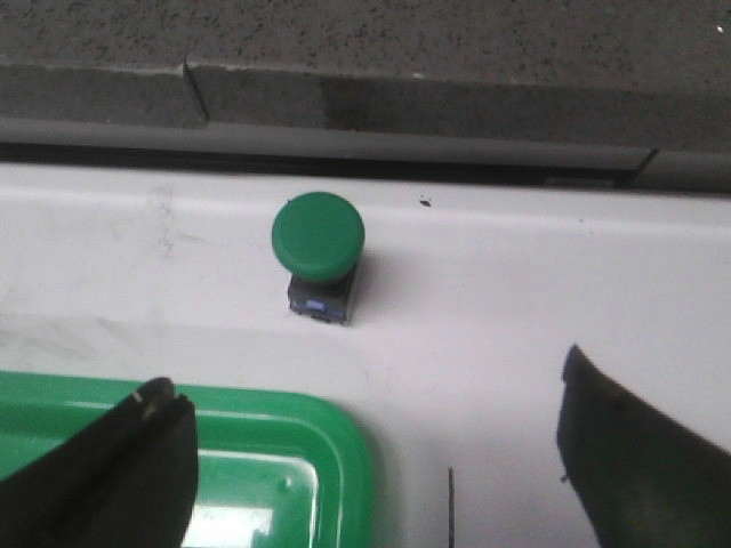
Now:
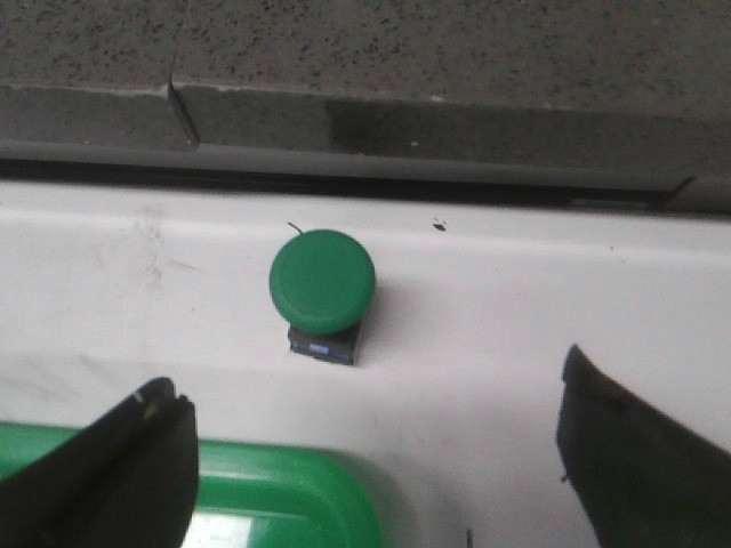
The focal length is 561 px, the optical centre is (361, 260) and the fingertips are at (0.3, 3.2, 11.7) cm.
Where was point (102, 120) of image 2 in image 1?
[123, 99]
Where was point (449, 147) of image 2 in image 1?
[430, 122]
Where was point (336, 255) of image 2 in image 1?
[331, 212]
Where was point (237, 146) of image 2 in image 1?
[242, 124]
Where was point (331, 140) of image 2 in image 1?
[326, 117]
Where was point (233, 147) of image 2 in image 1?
[238, 126]
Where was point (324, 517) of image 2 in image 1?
[321, 453]
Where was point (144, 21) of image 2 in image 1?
[162, 10]
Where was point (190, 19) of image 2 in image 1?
[202, 9]
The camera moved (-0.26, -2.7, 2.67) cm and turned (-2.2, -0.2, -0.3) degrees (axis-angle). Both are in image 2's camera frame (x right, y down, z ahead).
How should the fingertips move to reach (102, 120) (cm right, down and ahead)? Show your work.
Match in image 1: (123, 99)
Lens distortion: small
Without the rotation = (123, 99) rotated by (2.2, 0.2, 0.3) degrees = (123, 74)
Shift in y = 74 - 120 = -46 px
Pixels from centre = 74 - 260 = -186 px
Depth = (focal length * move down - pixels from centre * move ahead) / shift = (561 * (-2.7) - (-186) * 2.67) / (-46) = (-1514.7 - (-496.62)) / (-46) = -1018.08 / (-46) = 22.1 cm
Right of the camera = (x - centre x) * depth / focal length = (102 - 361) * 22.1 / 561 = -10.2 cm
Down from the camera = (y - centre y) * depth / focal length = (120 - 260) * 22.1 / 561 = -5.5 cm
From the fingertips = (right, down, depth) - fingertips = (-10.2, -5.5, 22.1) - (0.3, 3.2, 11.7) = (-10.5, -8.7, 10.4) cm
Is that point where the fingertips would close? no
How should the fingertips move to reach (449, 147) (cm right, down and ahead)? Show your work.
Match in image 1: (430, 122)
Lens distortion: small
Without the rotation = (430, 122) rotated by (2.2, 0.2, 0.3) degrees = (433, 99)
Shift in y = 99 - 147 = -48 px
Pixels from centre = 99 - 260 = -161 px
Depth = (focal length * move down - pixels from centre * move ahead) / shift = (561 * (-2.7) - (-161) * 2.67) / (-48) = (-1514.7 - (-429.87)) / (-48) = -1084.83 / (-48) = 22.6 cm
Right of the camera = (x - centre x) * depth / focal length = (449 - 361) * 22.6 / 561 = 3.5 cm
Down from the camera = (y - centre y) * depth / focal length = (147 - 260) * 22.6 / 561 = -4.6 cm
From the fingertips = (right, down, depth) - fingertips = (3.5, -4.6, 22.6) - (0.3, 3.2, 11.7) = (3.2, -7.8, 10.9) cm
Is that point where the fingertips would close? no
